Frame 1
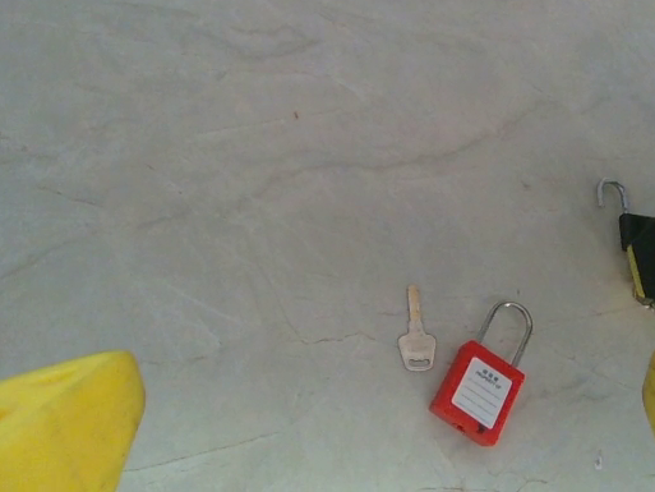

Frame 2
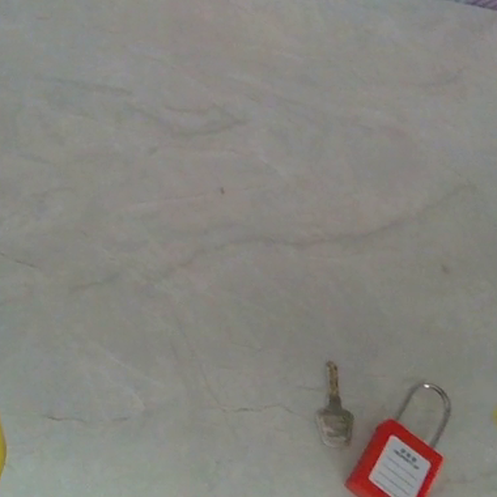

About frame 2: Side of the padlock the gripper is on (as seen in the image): left
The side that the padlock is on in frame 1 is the right.
